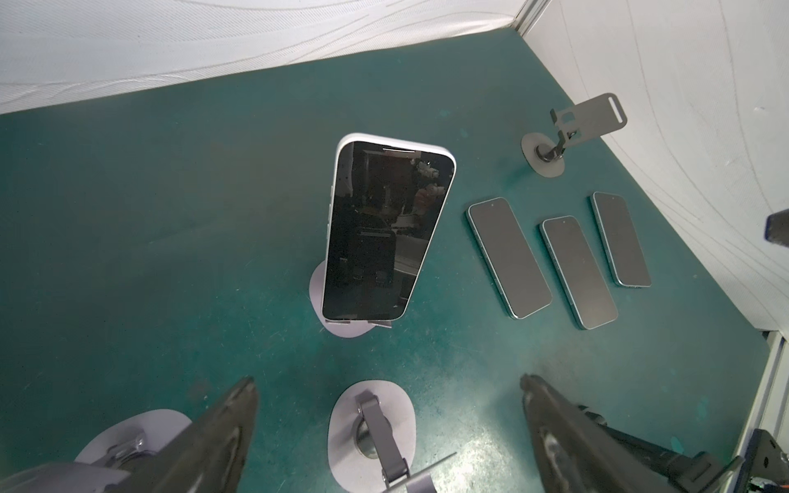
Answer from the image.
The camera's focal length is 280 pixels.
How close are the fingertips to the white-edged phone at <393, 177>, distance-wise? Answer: about 10.5cm
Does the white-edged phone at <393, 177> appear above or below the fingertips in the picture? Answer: above
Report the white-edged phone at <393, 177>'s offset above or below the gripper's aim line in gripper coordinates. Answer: 4.5cm up
